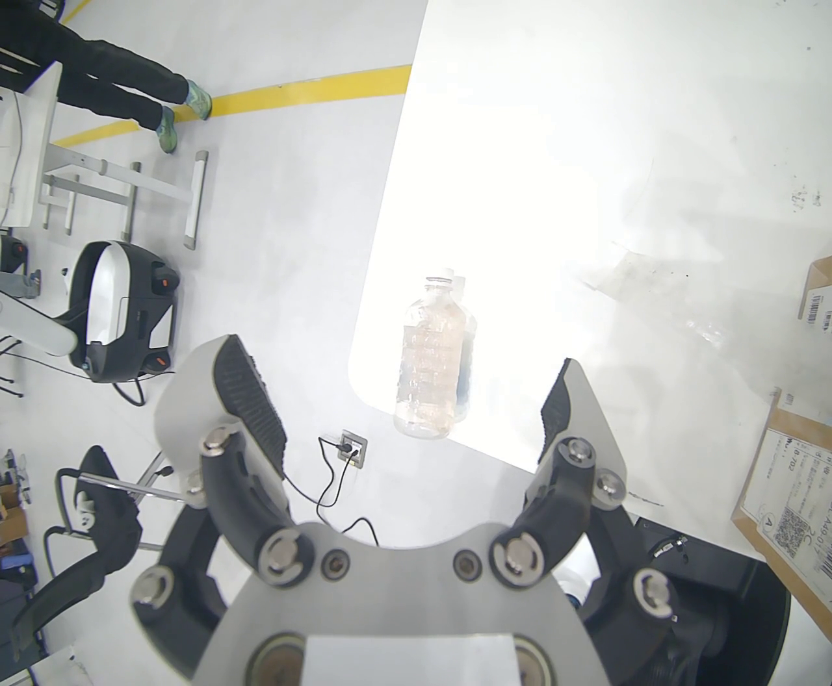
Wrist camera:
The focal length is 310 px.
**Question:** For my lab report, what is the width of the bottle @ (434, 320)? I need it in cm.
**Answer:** 6.3

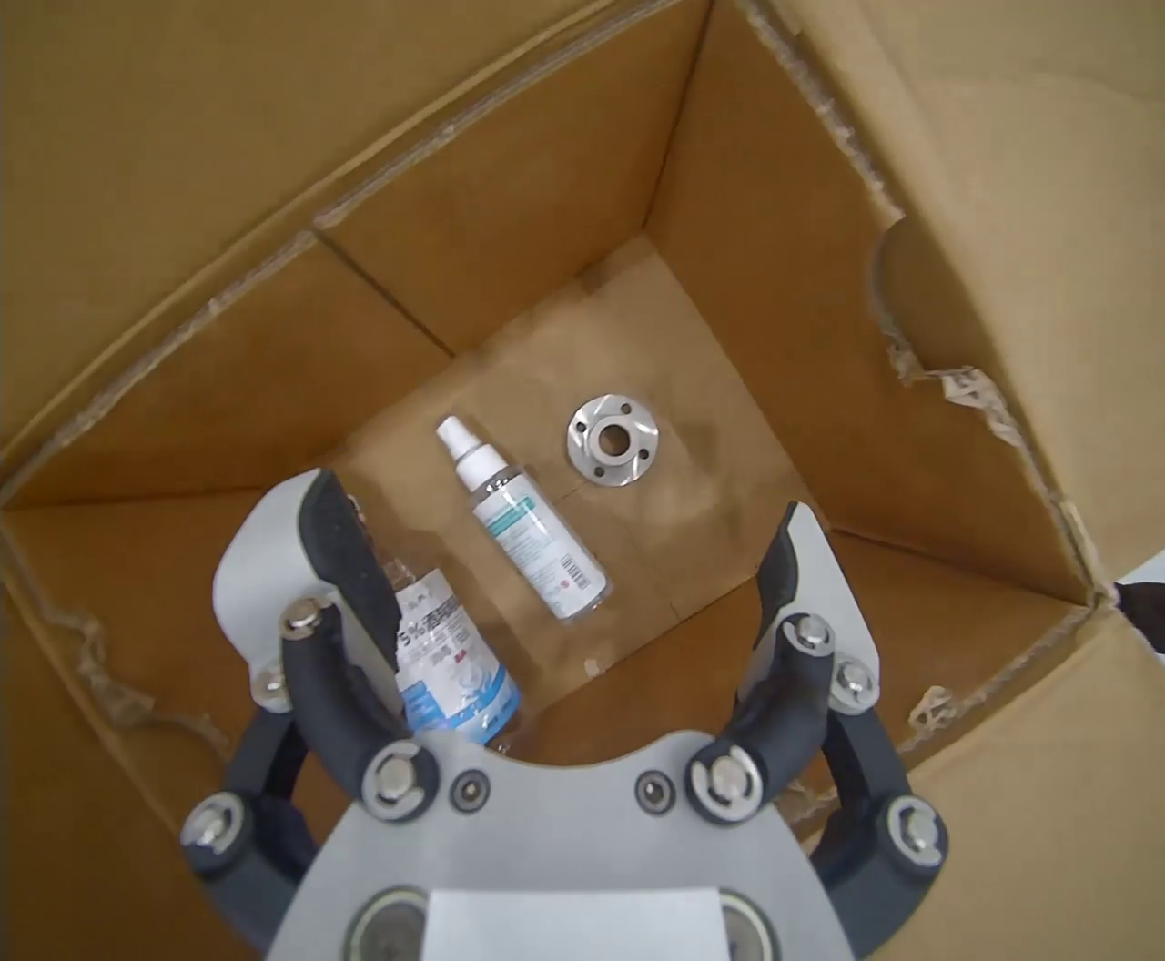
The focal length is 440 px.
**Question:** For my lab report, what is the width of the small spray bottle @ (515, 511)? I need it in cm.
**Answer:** 3.7

